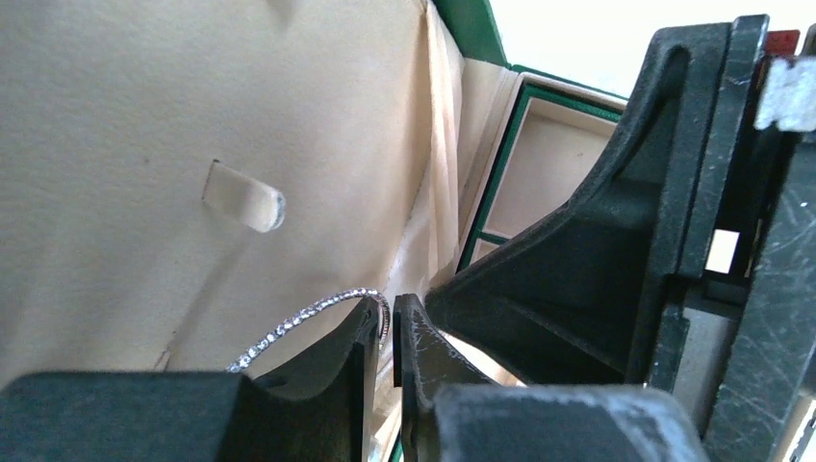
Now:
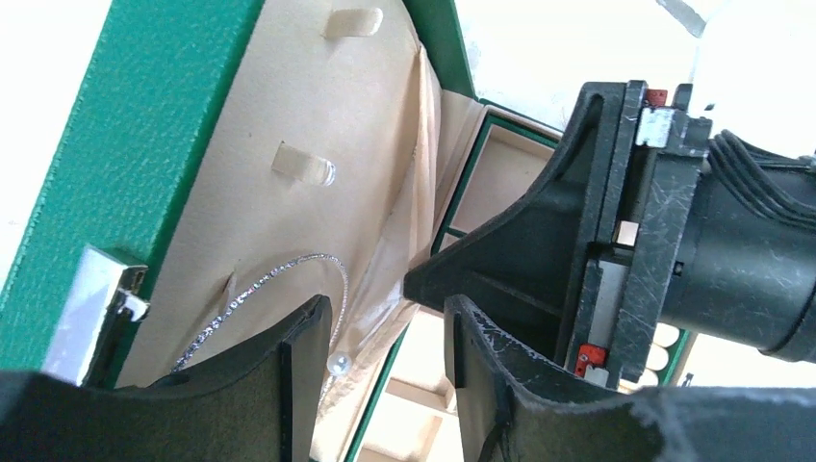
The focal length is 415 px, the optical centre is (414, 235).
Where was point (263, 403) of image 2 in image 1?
on the gripper
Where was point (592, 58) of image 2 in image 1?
[641, 21]
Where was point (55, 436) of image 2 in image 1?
on the gripper
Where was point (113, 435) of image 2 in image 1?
on the gripper
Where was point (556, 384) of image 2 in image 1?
on the gripper
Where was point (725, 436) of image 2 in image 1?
on the gripper
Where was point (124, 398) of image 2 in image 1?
on the gripper
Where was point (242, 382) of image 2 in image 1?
on the gripper
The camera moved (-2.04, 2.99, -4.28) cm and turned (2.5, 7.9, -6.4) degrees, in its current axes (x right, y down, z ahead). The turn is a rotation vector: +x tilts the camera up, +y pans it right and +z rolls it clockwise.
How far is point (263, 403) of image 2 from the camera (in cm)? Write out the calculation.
Match in image 1: it moves with the camera, so can't triangulate
Estimated depth ~ 7.7 cm
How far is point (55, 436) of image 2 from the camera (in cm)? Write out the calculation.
Match in image 1: it moves with the camera, so can't triangulate
Estimated depth ~ 3.6 cm
